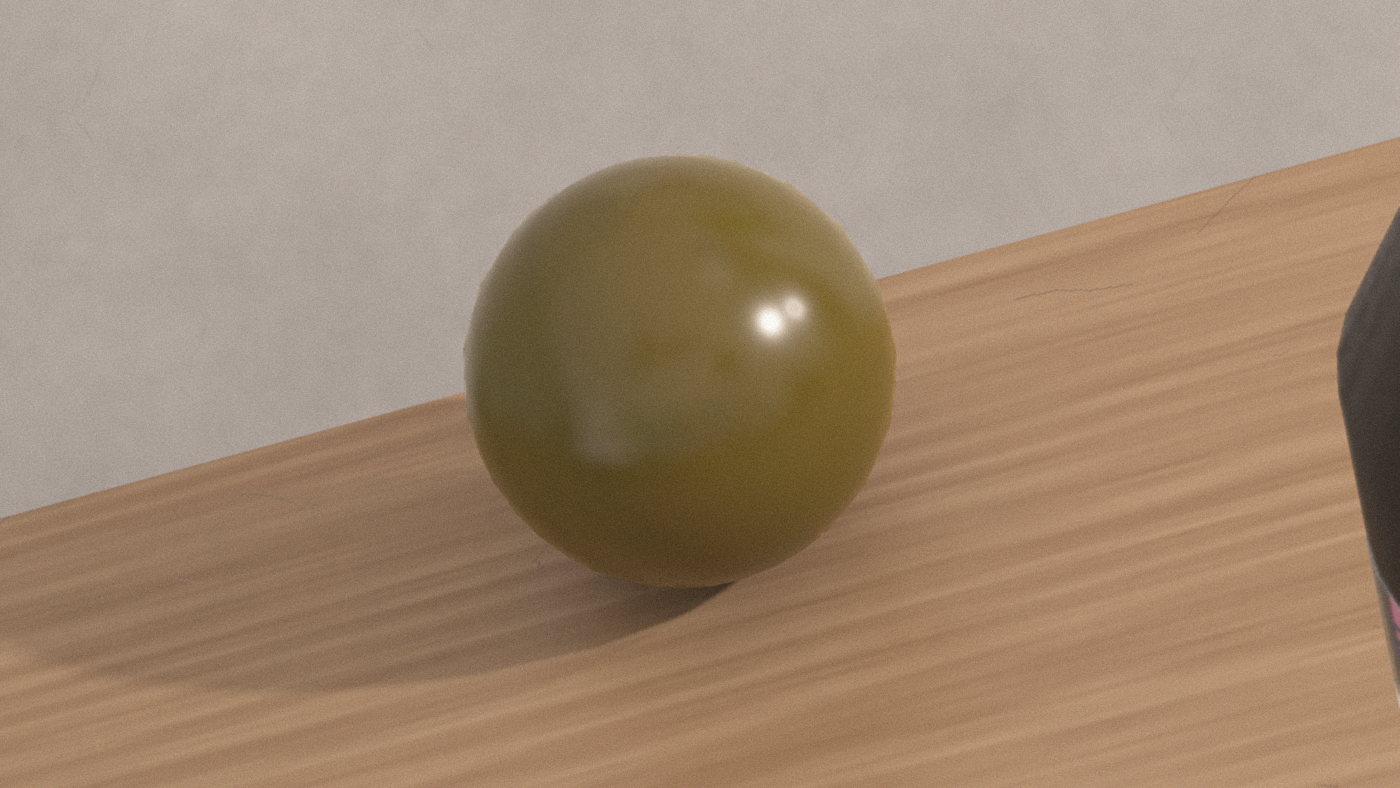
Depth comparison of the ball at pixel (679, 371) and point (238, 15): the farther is point (238, 15).
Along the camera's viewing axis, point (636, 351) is 62.5 cm out.
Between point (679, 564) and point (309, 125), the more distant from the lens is point (309, 125).
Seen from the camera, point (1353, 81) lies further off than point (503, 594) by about 34.7 cm.
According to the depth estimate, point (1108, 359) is 67.9 cm from the camera.
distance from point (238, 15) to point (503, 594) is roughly 32.3 cm
